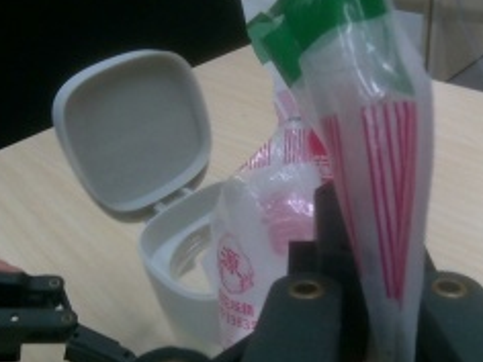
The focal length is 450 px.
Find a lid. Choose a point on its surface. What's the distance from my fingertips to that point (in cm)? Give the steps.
Where the fingertips would meet: pixel (343, 210), depth ≈ 11.2 cm
Lid: pixel (129, 111), depth ≈ 21.5 cm
Forward = object depth - fingertip depth = 21.5 - 11.2 = 10.3 cm
Right of the fingertips ≈ -9.5 cm
Down from the fingertips ≈ -4.2 cm
Distance = sqrt(forward^2 + right^2 + down^2) = sqrt(10.3^2 + (-9.5)^2 + (-4.2)^2) = 14.6 cm
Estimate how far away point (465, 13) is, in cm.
180.8
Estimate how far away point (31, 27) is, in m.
0.780
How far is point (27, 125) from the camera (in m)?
0.831
